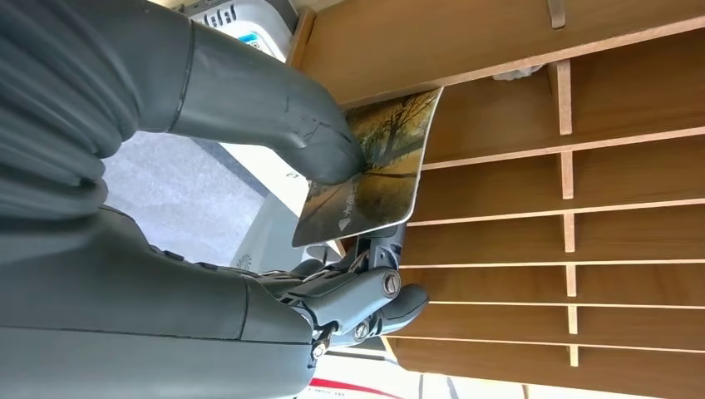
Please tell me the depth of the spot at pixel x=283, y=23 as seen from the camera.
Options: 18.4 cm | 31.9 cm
18.4 cm
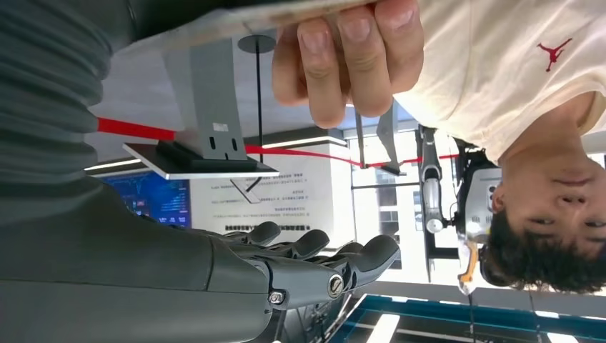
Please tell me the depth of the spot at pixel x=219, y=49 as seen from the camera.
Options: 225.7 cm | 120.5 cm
120.5 cm
